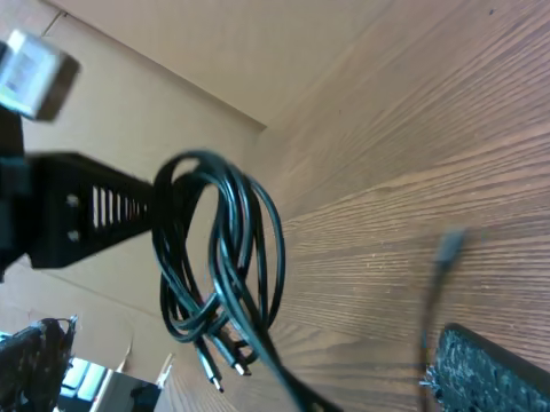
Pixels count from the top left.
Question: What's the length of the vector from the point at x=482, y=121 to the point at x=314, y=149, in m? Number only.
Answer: 0.356

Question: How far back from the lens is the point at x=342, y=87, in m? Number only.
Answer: 0.662

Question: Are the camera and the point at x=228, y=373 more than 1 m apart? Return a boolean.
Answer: False

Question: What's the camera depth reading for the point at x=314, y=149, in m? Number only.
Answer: 0.652

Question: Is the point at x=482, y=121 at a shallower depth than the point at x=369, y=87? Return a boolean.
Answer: True

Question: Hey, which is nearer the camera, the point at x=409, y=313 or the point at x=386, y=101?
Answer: point at x=409, y=313

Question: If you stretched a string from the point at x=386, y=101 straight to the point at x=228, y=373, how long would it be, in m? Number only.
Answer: 0.456

